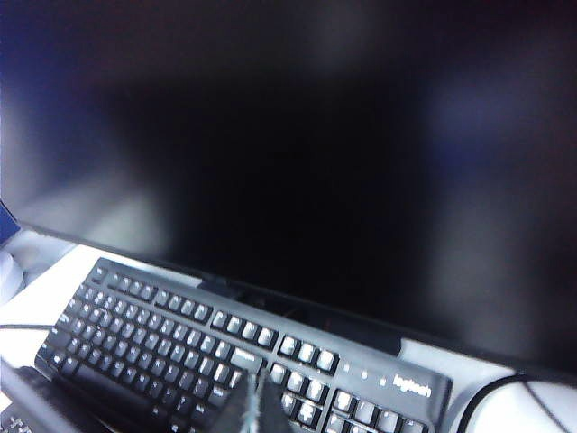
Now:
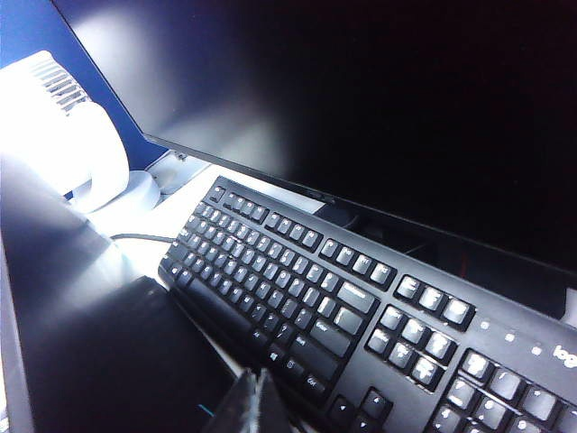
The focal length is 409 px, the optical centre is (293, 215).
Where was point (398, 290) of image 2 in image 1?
[280, 350]
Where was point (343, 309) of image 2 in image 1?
[236, 373]
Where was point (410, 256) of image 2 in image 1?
[288, 318]
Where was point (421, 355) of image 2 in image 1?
[303, 401]
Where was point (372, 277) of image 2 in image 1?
[259, 341]
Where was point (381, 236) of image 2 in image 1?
[263, 304]
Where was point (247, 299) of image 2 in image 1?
[142, 378]
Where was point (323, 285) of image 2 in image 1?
[216, 354]
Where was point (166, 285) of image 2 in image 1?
[47, 375]
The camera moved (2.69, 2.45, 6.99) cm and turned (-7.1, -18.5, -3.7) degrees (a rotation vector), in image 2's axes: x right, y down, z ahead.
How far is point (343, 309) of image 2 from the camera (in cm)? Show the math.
Match in image 1: (236, 373)
Lens distortion: small
Corrected for the turn = (236, 373) rotated by (7.1, 18.5, 3.7) degrees = (361, 318)
Shift in x = 361 − 343 = 18 px
Pixels from centre = 361 − 293 = 68 px
Depth = (focal length × move right − pixels from centre × move ahead) / shift = (409 × 2.69 − 68 × 6.99) / 18 = (1100.21 − 475.32) / 18 = 624.89 / 18 = 34.7 cm
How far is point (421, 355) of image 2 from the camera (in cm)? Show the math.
Match in image 1: (303, 401)
Lens distortion: small
Corrected for the turn = (303, 401) rotated by (7.1, 18.5, 3.7) degrees = (426, 356)
Shift in x = 426 − 421 = 5 px, too small to triangulate
Depth ≈ 29.1 cm
